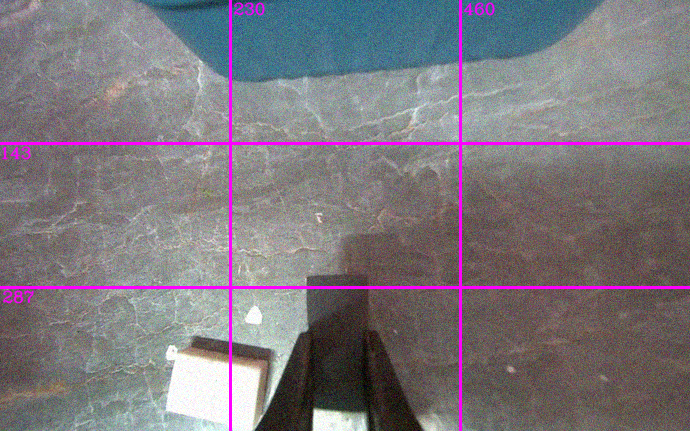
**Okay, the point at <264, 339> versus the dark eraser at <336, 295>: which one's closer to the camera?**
The dark eraser at <336, 295> is nearer.

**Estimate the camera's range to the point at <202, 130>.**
I'd estimate 150mm.

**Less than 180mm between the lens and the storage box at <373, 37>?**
yes

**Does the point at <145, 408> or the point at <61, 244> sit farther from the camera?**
The point at <61, 244> is further.

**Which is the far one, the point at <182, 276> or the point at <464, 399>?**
I'd go with the point at <182, 276>.

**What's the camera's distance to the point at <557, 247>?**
Approximately 118mm.

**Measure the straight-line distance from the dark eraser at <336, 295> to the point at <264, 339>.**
Estimated: 59mm.

